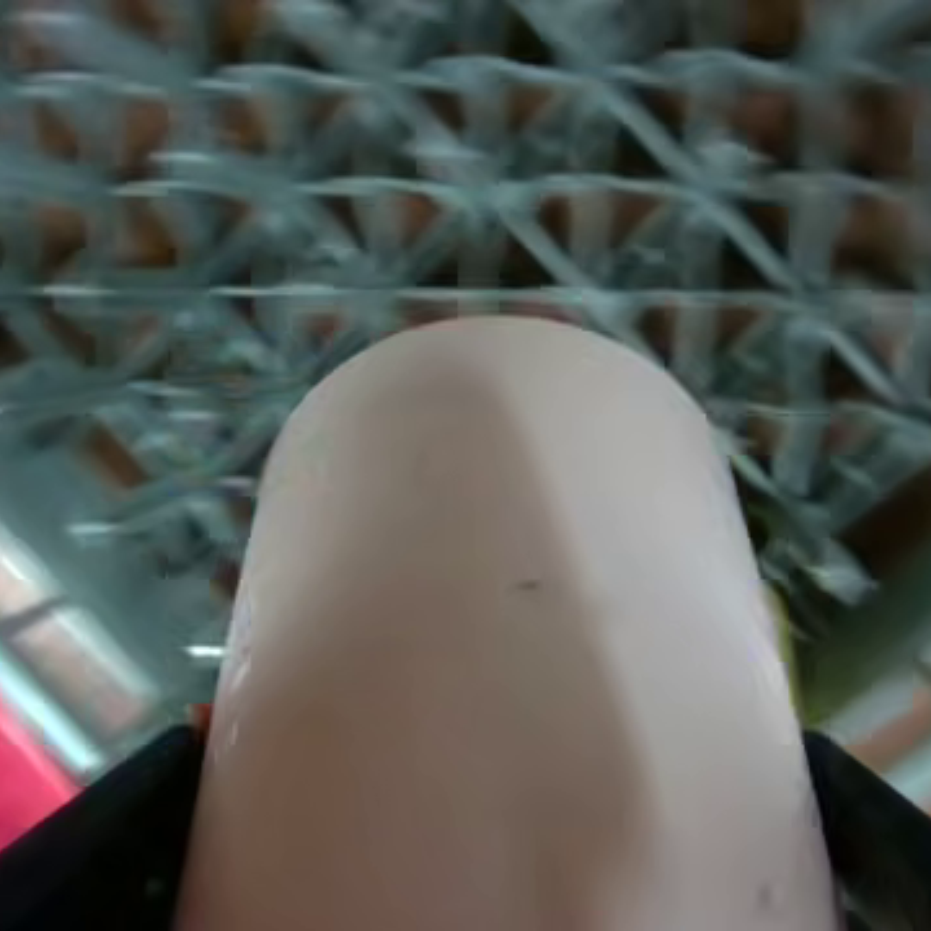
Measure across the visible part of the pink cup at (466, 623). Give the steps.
Physical size ≈ 5.8 cm
Edges: (234, 623), (771, 623)
Size in the image = 771 − 234 = 537 px
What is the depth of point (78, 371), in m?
0.33
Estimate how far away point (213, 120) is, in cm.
29.3
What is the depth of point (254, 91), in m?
0.28
